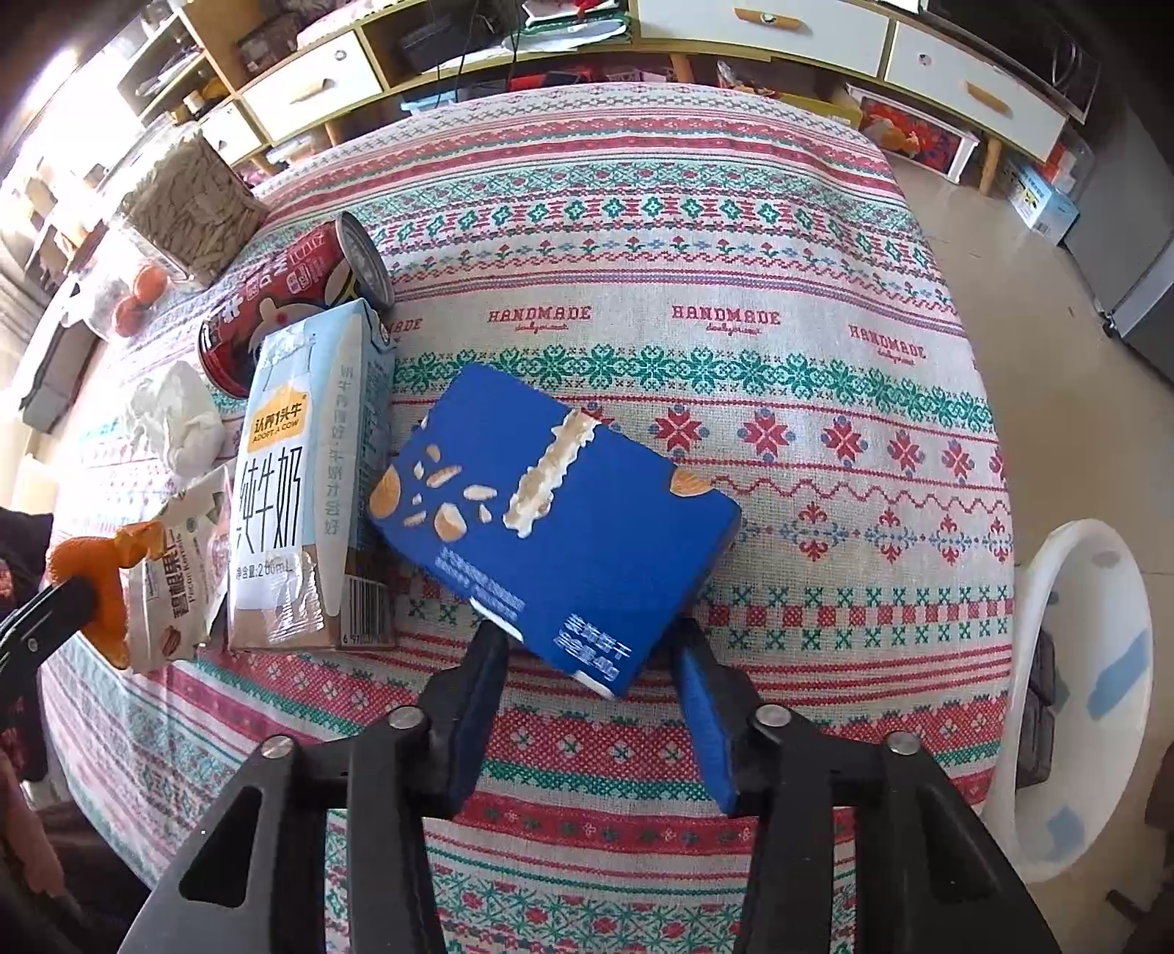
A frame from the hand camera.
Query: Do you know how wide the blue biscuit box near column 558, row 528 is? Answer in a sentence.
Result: In reality, the blue biscuit box near column 558, row 528 is 2.2 inches wide.
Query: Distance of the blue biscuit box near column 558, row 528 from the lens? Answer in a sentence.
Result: Seen from the camera, the blue biscuit box near column 558, row 528 lies at a depth of 4.3 inches.
